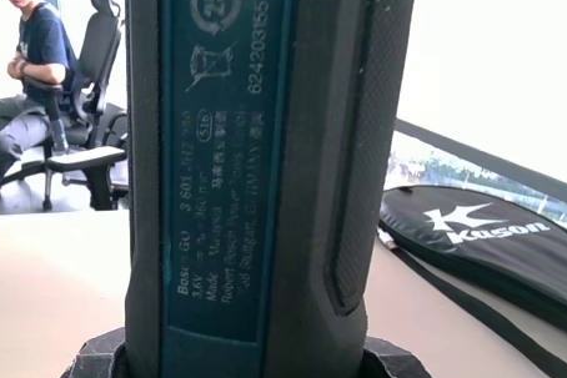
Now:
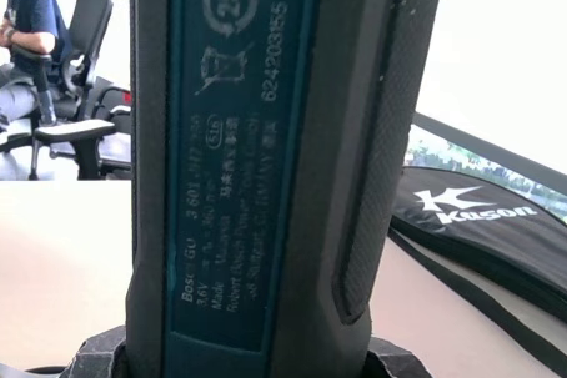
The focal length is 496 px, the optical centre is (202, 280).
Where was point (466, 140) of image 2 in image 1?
[474, 154]
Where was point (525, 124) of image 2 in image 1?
[534, 138]
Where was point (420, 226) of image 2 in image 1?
[430, 246]
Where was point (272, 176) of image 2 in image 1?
moved
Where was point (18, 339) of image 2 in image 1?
[32, 376]
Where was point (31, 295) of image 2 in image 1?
[45, 329]
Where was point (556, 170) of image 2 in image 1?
out of view
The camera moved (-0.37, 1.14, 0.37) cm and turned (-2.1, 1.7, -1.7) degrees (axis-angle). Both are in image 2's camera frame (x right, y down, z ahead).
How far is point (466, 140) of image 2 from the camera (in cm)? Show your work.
In image 1: (474, 154)
Lens distortion: small
Without the rotation = (474, 154) rotated by (2.1, -1.7, 1.7) degrees = (462, 145)
Shift in y = 145 − 140 = 5 px, too small to triangulate
Estimated depth ≈ 97.1 cm
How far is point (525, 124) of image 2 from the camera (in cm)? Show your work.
In image 1: (534, 138)
Lens distortion: small
Without the rotation = (534, 138) rotated by (2.1, -1.7, 1.7) degrees = (521, 131)
Shift in y = 131 − 124 = 7 px, too small to triangulate
Estimated depth ≈ 86.4 cm
